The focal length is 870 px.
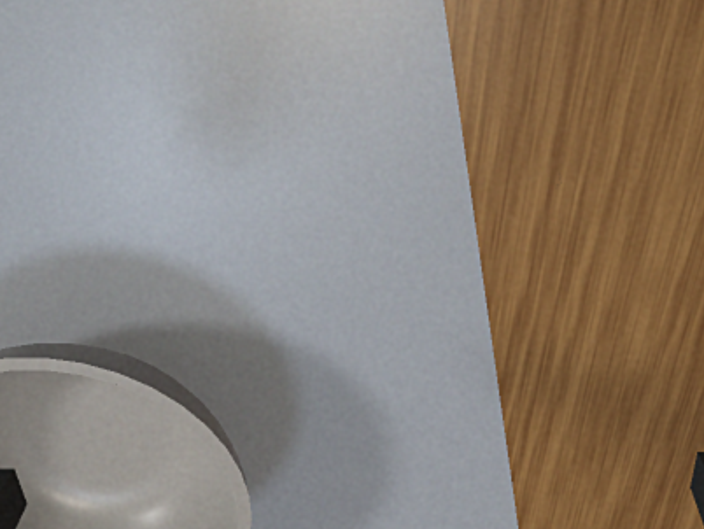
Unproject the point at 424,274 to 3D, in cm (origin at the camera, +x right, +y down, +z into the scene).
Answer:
(1.7, 0.2, 19.7)

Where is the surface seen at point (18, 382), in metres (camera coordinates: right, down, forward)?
(-0.078, 0.028, 0.209)

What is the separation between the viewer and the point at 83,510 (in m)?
0.23

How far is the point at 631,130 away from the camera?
0.590 ft

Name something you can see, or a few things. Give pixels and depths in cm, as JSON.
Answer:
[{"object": "bowl", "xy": [84, 479], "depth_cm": 22.4}]

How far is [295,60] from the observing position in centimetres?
17.6

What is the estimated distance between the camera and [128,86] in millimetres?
180

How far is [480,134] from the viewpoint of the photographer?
0.596 feet

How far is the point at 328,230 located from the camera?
19.3 cm

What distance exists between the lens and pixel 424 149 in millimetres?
183

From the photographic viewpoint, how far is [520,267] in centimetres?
19.6
